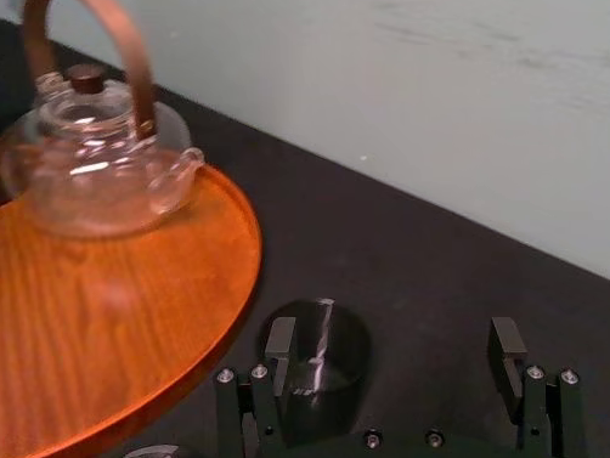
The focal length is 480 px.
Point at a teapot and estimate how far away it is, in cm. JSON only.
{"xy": [100, 162], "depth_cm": 35.5}
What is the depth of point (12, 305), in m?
0.32
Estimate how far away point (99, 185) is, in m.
0.36
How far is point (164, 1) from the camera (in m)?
0.58
